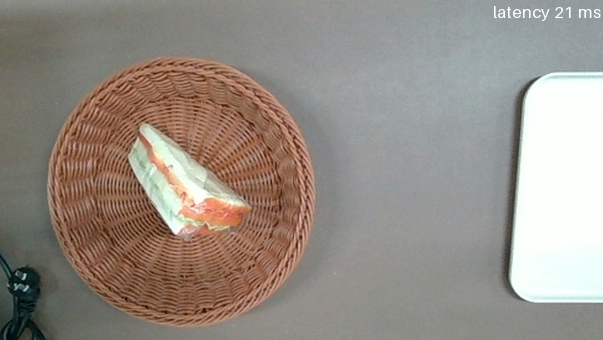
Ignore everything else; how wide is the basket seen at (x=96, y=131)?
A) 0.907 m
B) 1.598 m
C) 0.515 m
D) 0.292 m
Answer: D
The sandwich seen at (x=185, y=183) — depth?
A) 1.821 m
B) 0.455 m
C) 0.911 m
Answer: B
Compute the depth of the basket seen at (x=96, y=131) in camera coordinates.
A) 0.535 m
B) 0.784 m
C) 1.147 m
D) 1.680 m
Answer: A
